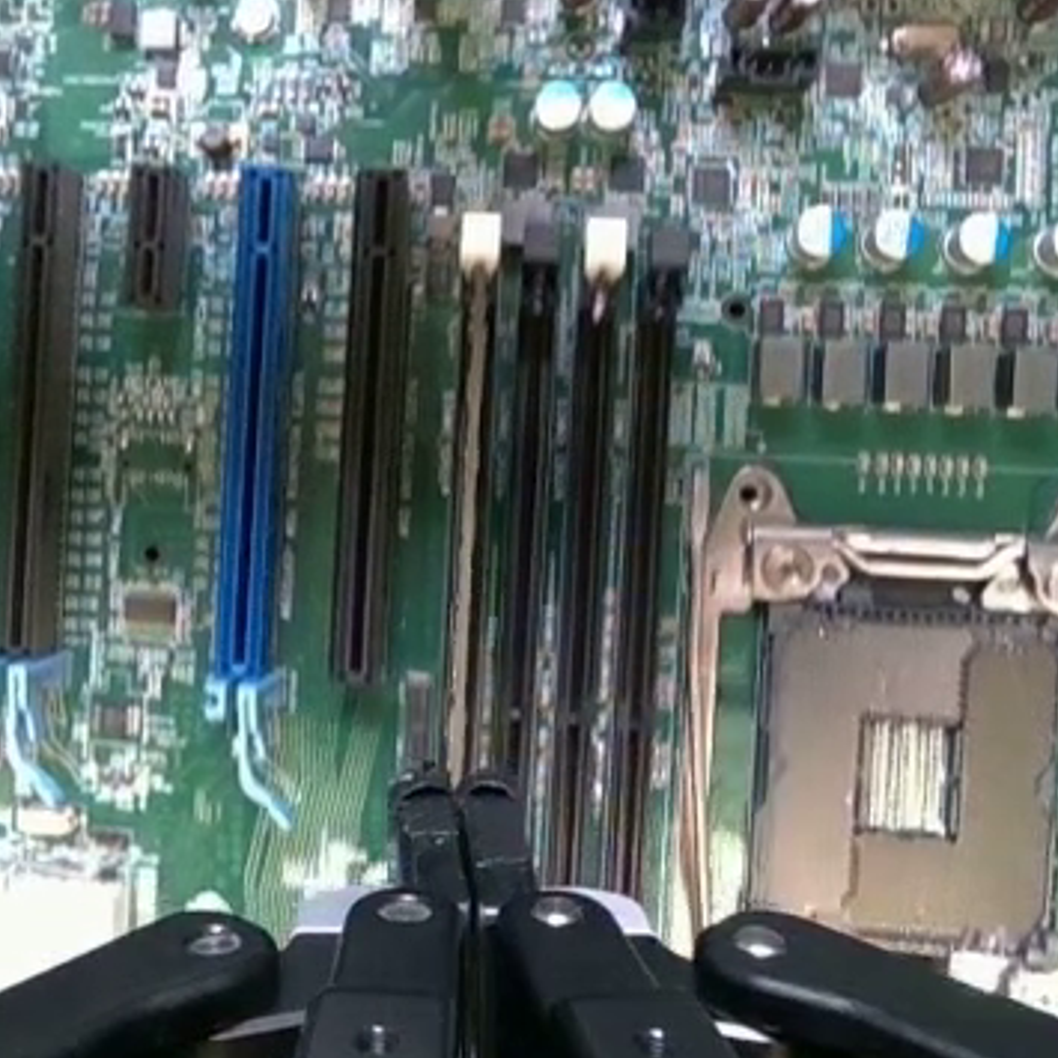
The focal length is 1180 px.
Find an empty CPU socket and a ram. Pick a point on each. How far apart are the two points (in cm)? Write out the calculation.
Empty CPU socket: pixel (916, 761), depth ≈ 20.0 cm
Ram: pixel (475, 475), depth ≈ 20.7 cm
Gap across the image ≈ 9.0 cm
Depth gap = 20.7 - 20.0 = 0.7 cm
Total distance = √(gap across the image² + depth gap²) = √(9.0² + 0.7²) = 9.0 cm
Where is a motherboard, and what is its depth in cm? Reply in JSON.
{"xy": [156, 505], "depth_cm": 21.6}
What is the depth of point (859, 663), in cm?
20.0
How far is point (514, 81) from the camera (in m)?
0.210
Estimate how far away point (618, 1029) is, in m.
0.087
